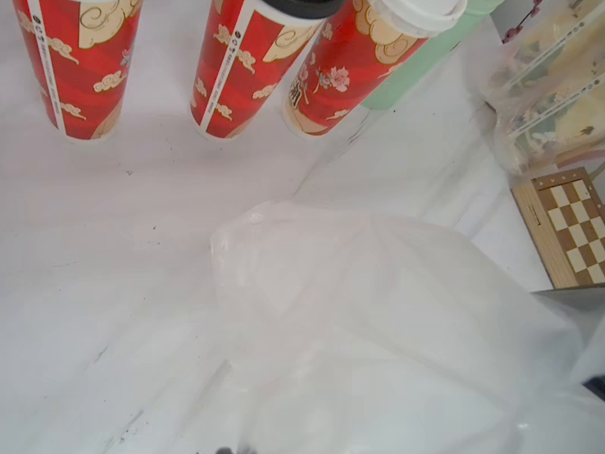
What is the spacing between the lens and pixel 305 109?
1.284 ft

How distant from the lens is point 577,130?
1.696 feet

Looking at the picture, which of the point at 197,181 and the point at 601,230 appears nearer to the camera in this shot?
the point at 197,181

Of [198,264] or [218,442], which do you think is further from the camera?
[198,264]

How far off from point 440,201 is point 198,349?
1.108ft

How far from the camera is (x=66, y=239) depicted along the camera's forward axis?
27.9 cm

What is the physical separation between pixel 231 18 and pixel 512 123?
1.434ft

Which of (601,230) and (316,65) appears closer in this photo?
(316,65)

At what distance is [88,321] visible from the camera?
26.8 centimetres

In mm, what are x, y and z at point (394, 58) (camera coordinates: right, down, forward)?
(67, -119, 319)

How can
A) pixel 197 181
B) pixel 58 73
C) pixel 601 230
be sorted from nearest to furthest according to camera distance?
pixel 58 73 < pixel 197 181 < pixel 601 230

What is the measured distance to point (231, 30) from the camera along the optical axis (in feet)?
0.863

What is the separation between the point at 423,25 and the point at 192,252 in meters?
0.235

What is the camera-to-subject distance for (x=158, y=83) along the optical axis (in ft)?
1.197

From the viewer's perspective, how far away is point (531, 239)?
0.554 metres

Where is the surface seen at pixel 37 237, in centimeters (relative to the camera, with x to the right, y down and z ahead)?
(-20.7, 0.7, 26.9)

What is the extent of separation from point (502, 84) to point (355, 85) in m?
0.329

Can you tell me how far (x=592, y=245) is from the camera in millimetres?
563

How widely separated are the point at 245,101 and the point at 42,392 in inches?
10.28

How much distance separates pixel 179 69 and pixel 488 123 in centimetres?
43.3

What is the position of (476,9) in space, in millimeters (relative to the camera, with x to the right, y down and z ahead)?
(148, -178, 384)

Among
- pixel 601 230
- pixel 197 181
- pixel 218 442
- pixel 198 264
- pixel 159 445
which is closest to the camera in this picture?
pixel 159 445

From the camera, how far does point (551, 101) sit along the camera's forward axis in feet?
1.727
